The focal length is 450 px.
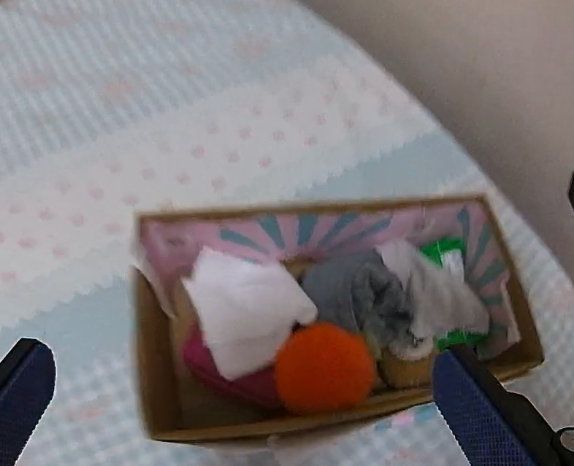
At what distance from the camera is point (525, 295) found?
349 millimetres

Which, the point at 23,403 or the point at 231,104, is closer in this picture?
the point at 23,403

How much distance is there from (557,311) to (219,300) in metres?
0.40

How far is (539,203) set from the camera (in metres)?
0.64

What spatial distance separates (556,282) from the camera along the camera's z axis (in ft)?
1.61

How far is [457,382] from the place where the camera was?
0.345 feet

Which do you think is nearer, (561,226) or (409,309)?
(409,309)

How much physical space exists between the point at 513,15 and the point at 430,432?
54.7 centimetres

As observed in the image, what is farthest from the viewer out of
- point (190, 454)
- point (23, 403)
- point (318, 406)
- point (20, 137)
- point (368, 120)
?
point (368, 120)

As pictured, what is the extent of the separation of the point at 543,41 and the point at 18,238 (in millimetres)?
697

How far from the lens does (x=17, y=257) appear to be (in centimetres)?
40.0

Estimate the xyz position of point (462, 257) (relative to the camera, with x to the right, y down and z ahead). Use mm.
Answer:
(178, 25, 434)

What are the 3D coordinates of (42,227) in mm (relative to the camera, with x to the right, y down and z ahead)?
(-253, -4, 421)

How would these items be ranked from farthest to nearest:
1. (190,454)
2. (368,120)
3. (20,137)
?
(368,120), (20,137), (190,454)

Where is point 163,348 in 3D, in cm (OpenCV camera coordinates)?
(-9.8, 9.4, 34.6)

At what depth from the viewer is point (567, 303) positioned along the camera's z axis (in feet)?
1.57

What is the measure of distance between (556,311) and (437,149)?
0.850 feet

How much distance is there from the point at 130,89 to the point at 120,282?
0.855 ft

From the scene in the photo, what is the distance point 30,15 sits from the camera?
51.5cm

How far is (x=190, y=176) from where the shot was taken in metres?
0.48

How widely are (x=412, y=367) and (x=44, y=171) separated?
430mm

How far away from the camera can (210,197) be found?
47.1 centimetres

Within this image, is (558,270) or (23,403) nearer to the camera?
(23,403)
